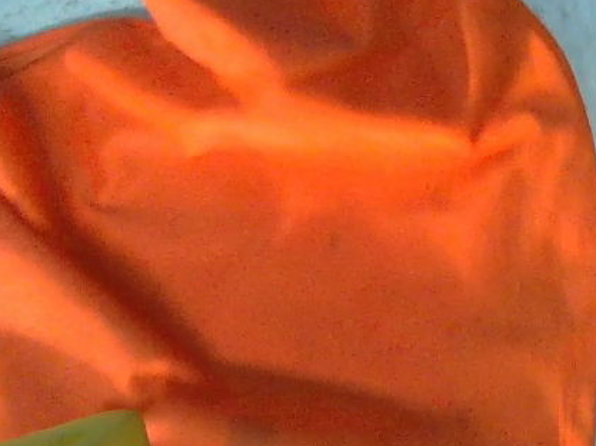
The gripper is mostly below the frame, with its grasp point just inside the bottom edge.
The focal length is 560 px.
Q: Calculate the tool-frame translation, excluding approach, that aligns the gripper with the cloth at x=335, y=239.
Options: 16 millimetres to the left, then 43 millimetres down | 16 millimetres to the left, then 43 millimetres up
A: 16 millimetres to the left, then 43 millimetres down
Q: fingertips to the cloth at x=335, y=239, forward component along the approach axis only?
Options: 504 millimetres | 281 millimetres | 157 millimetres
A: 157 millimetres
